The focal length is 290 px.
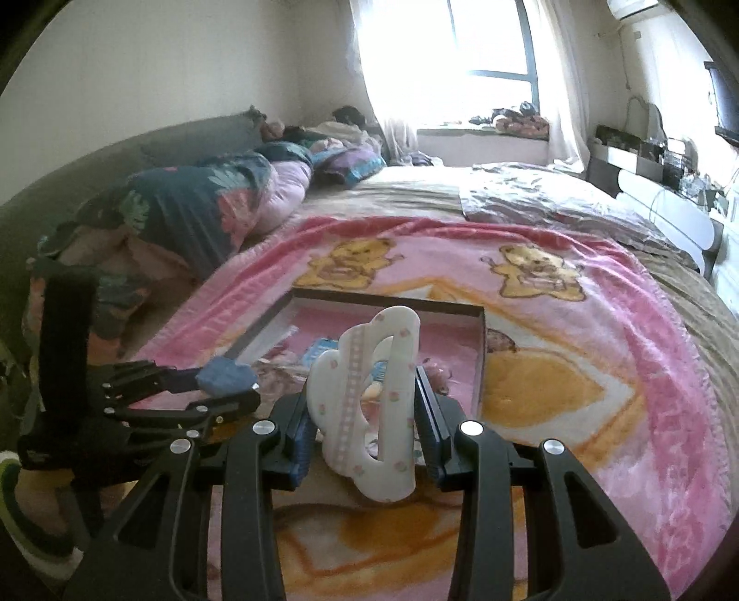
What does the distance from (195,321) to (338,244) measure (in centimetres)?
37.4

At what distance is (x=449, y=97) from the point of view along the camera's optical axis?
222.0 cm

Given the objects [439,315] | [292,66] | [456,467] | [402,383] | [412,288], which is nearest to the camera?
[456,467]

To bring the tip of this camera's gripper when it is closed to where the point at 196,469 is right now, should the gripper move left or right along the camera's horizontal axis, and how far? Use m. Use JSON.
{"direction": "left", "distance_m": 0.047}

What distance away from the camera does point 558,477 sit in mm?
49

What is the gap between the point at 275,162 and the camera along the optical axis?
3.205ft

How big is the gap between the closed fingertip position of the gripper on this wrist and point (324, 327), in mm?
293

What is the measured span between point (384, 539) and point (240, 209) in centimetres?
67.6

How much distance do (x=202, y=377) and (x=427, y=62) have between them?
3252 millimetres

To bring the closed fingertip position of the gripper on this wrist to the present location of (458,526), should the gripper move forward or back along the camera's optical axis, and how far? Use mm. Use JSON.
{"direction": "forward", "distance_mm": 43}

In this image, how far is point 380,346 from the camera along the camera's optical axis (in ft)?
0.37

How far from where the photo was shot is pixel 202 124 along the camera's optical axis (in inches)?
53.93

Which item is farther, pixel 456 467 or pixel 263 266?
pixel 263 266

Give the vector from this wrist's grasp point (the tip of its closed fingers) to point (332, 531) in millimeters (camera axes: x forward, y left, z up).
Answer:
(50, 30, -153)

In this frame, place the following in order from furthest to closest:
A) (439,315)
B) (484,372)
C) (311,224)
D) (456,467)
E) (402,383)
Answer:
1. (311,224)
2. (439,315)
3. (484,372)
4. (402,383)
5. (456,467)

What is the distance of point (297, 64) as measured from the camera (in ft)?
6.97

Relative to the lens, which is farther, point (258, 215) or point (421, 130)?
point (421, 130)

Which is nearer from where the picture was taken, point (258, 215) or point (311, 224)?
point (258, 215)

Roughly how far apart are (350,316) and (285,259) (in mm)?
294

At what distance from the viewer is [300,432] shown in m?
0.08

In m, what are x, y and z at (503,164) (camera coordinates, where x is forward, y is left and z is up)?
(1.398, -0.811, 0.824)

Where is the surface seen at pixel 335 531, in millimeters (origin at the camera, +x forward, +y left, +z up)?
(179, 26, -190)

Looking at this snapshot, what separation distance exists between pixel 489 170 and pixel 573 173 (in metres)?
1.24

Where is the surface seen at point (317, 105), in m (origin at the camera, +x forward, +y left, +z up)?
(2.346, 0.501, 2.022)

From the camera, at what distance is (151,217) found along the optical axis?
0.44 meters

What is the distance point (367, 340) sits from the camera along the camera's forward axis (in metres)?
0.11

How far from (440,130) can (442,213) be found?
6.888 ft
